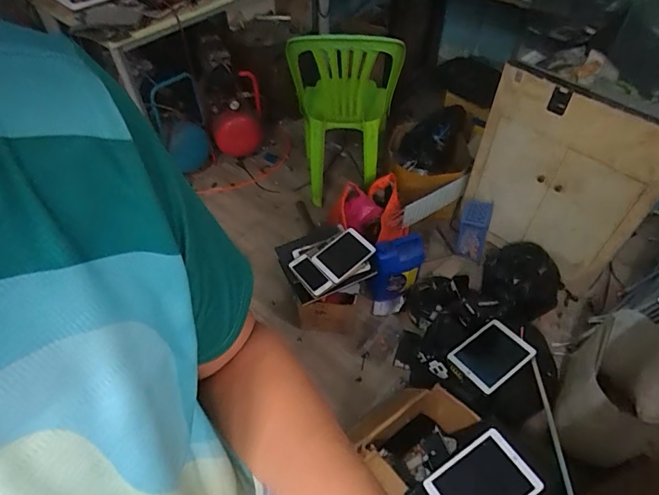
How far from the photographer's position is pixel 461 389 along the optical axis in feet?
4.23

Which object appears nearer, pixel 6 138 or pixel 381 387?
pixel 6 138

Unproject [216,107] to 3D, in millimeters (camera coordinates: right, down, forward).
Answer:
(-508, -630, 1953)

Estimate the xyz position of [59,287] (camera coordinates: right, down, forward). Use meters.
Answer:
(-0.115, 0.017, 0.185)

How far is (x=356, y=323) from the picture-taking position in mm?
1616

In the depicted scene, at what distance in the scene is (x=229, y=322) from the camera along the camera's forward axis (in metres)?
0.35

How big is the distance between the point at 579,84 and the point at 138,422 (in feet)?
4.60

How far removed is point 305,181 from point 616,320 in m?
1.34

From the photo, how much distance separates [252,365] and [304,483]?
10.6cm

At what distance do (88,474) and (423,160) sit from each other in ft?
6.25

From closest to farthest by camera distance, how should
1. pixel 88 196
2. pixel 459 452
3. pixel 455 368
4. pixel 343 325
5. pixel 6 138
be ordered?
pixel 6 138 < pixel 88 196 < pixel 459 452 < pixel 455 368 < pixel 343 325

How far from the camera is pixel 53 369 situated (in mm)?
184

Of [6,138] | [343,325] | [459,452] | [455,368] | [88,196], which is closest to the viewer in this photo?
[6,138]

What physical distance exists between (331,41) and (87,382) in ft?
4.43

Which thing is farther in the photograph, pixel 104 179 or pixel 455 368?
pixel 455 368

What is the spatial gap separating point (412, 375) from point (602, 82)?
102.6cm

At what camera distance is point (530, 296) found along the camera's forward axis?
4.624ft

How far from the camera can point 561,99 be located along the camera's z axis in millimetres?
1241

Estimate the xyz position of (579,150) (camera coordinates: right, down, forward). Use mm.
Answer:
(764, -295, 1324)

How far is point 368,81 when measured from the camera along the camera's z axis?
1854 millimetres

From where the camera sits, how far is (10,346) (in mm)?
173

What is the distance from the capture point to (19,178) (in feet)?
0.56
